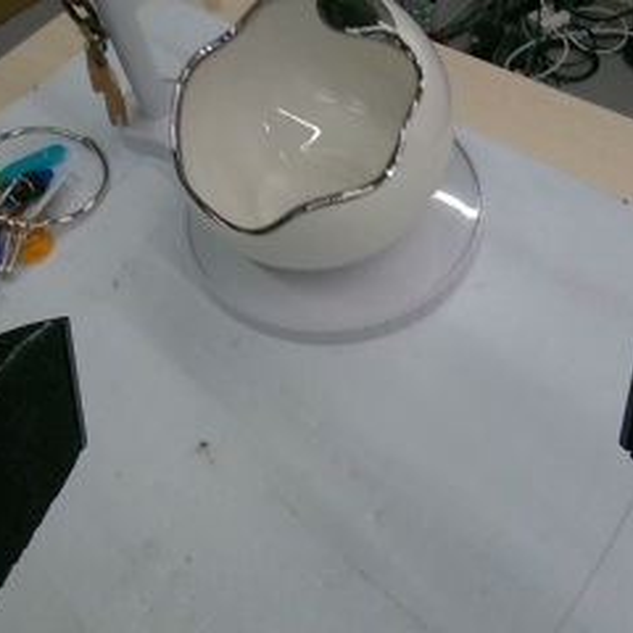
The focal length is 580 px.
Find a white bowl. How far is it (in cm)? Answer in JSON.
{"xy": [312, 133], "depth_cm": 32.1}
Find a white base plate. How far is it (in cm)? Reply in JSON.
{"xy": [346, 304], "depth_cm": 29.0}
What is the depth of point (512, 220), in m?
0.316
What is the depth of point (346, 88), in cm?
30.0
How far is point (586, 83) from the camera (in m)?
1.209
